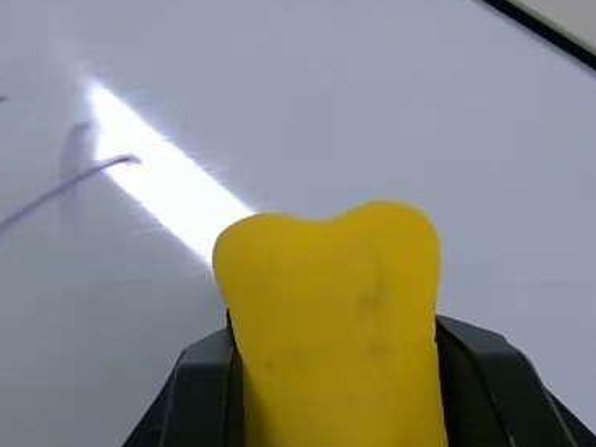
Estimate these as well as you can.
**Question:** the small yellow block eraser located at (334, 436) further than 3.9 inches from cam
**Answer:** No

